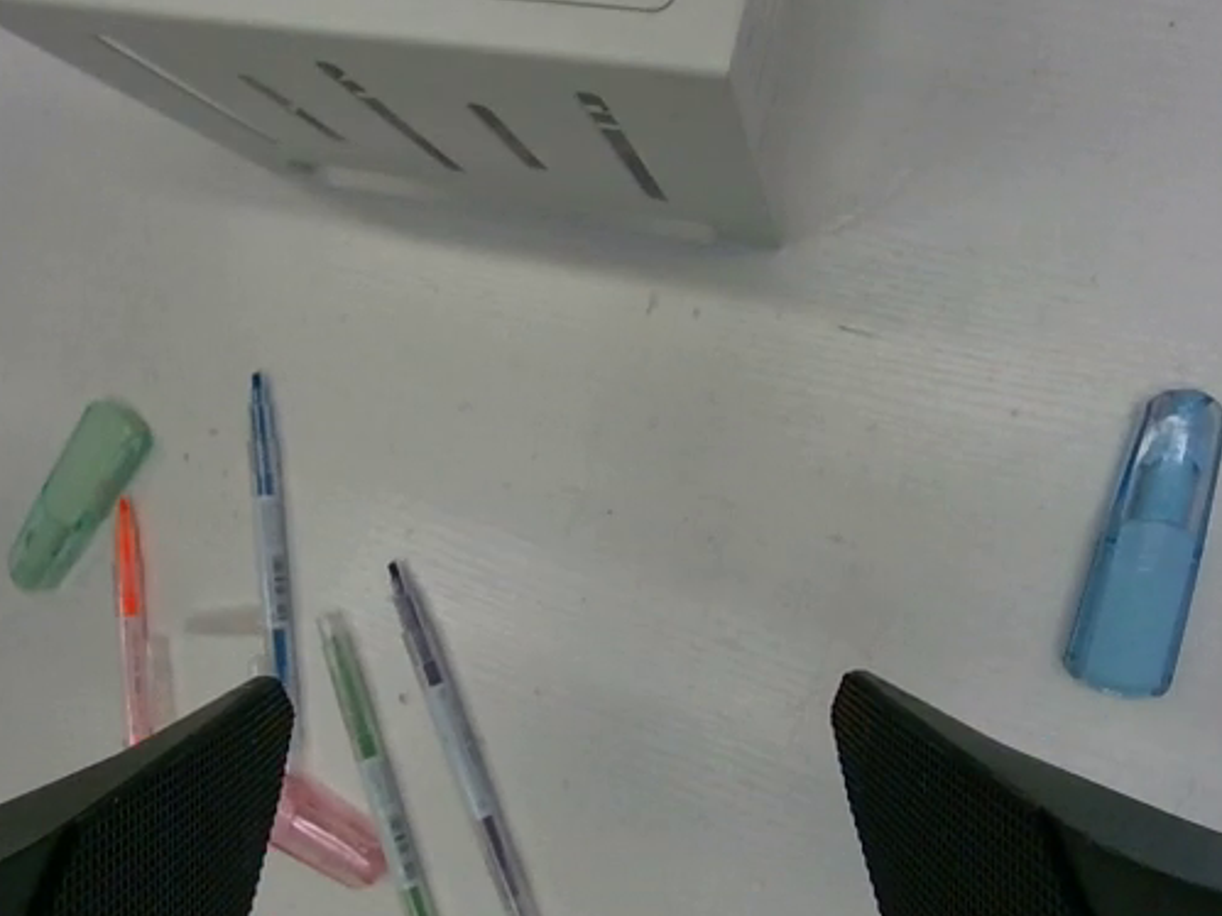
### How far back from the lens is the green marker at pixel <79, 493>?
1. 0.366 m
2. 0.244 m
1

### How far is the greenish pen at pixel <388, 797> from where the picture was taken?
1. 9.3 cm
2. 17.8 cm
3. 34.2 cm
3

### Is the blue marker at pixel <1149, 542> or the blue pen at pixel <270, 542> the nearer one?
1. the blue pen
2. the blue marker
2

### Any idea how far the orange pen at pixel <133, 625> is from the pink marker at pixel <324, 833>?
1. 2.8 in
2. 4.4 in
2

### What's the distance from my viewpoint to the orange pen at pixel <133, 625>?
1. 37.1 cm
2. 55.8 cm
1

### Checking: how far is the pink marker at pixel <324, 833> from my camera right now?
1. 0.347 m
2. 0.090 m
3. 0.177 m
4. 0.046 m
1

